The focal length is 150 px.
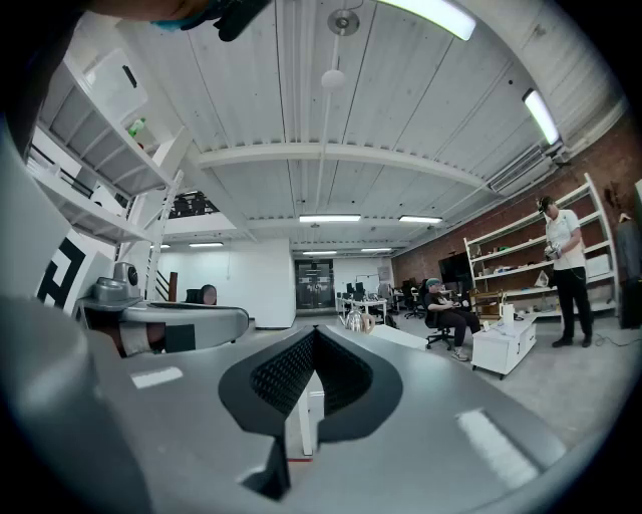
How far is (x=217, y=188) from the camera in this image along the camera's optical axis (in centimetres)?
207.6

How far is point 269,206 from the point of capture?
3.026 m

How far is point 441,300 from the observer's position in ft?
7.226

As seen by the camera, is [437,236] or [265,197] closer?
[265,197]

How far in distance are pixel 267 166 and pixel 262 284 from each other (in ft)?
10.915

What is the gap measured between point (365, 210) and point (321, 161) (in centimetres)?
203.2

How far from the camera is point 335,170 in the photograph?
2.145m

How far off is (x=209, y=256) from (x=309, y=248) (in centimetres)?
335.2

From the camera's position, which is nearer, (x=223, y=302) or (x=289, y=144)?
(x=289, y=144)

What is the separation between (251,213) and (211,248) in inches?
95.07

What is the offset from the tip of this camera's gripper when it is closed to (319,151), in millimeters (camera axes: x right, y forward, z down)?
(8, 1508, -1289)

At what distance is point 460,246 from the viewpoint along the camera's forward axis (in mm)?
3351

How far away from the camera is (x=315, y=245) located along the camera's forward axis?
523.6 cm

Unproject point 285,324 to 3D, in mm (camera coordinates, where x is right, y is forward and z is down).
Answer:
(-982, 4119, 2022)

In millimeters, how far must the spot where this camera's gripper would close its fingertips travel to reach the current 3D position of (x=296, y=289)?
5242

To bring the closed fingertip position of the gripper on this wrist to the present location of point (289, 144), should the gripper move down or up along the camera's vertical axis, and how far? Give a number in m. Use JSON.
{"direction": "up", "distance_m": 1.408}

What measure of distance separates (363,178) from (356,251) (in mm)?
3332

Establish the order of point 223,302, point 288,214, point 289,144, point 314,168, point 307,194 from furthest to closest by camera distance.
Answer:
point 223,302
point 288,214
point 307,194
point 314,168
point 289,144

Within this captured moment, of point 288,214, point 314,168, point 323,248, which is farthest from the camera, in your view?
point 323,248

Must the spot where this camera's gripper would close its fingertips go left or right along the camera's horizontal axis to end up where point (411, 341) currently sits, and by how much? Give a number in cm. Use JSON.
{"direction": "right", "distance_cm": 60.2}

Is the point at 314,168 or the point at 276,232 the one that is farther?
the point at 276,232

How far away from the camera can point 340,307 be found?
5136mm

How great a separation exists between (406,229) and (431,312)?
3063 millimetres

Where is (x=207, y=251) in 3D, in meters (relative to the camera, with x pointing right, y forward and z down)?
(-3.672, 4.335, -0.106)

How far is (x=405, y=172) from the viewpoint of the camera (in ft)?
7.008

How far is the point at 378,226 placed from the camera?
4.276 metres

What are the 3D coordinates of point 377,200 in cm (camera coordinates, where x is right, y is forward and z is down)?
(122.8, 300.2, -115.0)
